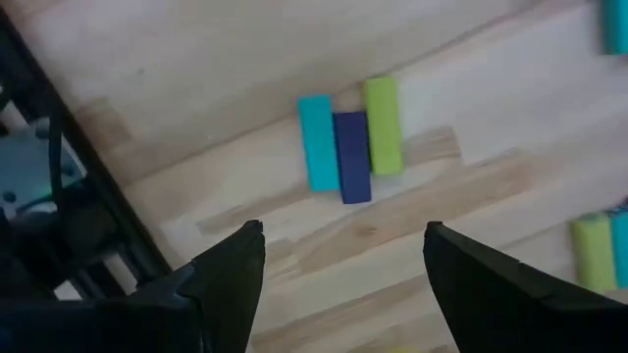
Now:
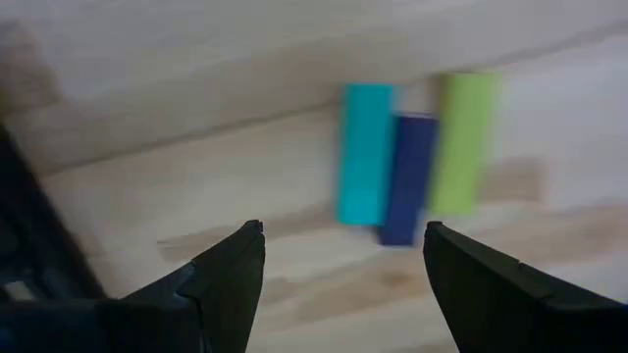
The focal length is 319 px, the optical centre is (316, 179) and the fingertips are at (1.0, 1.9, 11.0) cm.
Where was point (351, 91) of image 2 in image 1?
[301, 104]
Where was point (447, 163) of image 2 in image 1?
[376, 139]
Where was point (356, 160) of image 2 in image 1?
[313, 148]
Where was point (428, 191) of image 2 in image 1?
[371, 161]
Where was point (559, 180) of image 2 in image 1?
[468, 140]
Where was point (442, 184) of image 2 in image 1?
[376, 154]
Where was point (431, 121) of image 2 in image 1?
[361, 113]
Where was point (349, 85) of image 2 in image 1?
[300, 99]
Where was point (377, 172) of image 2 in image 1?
[329, 152]
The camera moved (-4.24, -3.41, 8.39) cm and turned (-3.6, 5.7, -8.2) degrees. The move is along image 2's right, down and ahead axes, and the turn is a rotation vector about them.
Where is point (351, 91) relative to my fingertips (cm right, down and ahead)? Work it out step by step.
In image 1: (301, 104)
Lens distortion: small
Without the rotation = (301, 104) rotated by (3.6, -5.7, 8.2) degrees = (281, 78)
Disparity in x = 281 - 351 = -70 px
Pixels from centre = 281 - 316 = -35 px
Depth = (focal length · move right - pixels from centre · move ahead) / disparity = (319 · (-4.24) - (-35) · 8.39) / (-70) = (-1352.56 - (-293.65)) / (-70) = -1058.91 / (-70) = 15.1 cm
Right of the camera = (x - centre x) · depth / focal length = (351 - 316) · 15.1 / 319 = 1.7 cm
Down from the camera = (y - centre y) · depth / focal length = (91 - 179) · 15.1 / 319 = -4.2 cm
From the fingertips = (right, down, depth) - fingertips = (1.7, -4.2, 15.1) - (1.0, 1.9, 11.0) = (0.7, -6.1, 4.1) cm
Would closing now pinch that exact spot? no
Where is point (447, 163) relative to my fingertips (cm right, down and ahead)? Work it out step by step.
In image 1: (376, 139)
Lens distortion: small
Without the rotation = (376, 139) rotated by (3.6, -5.7, 8.2) degrees = (351, 126)
Disparity in x = 351 - 447 = -96 px
Pixels from centre = 351 - 316 = 35 px
Depth = (focal length · move right - pixels from centre · move ahead) / disparity = (319 · (-4.24) - 35 · 8.39) / (-96) = (-1352.56 - 293.65) / (-96) = -1646.21 / (-96) = 17.1 cm
Right of the camera = (x - centre x) · depth / focal length = (447 - 316) · 17.1 / 319 = 7.0 cm
Down from the camera = (y - centre y) · depth / focal length = (163 - 179) · 17.1 / 319 = -0.9 cm
From the fingertips = (right, down, depth) - fingertips = (7.0, -0.9, 17.1) - (1.0, 1.9, 11.0) = (6.0, -2.8, 6.1) cm
Would closing now pinch that exact spot? no
